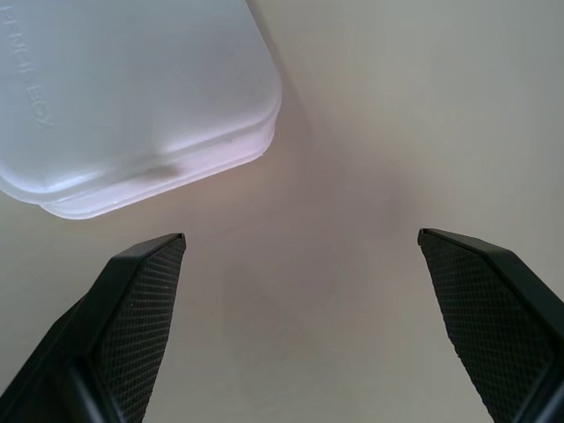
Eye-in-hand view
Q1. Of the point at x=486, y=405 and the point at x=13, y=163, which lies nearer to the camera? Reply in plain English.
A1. That would be the point at x=486, y=405.

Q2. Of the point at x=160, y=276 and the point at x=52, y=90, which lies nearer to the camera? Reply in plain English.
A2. That would be the point at x=160, y=276.

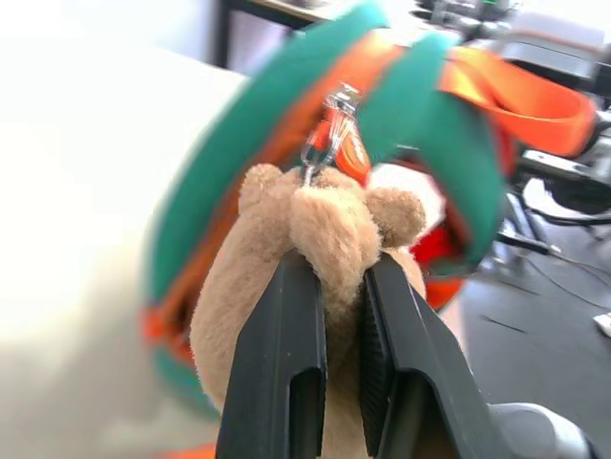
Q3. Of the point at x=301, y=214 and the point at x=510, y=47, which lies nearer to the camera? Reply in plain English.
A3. That would be the point at x=301, y=214.

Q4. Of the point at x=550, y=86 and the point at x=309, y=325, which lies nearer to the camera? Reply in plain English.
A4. That would be the point at x=309, y=325.

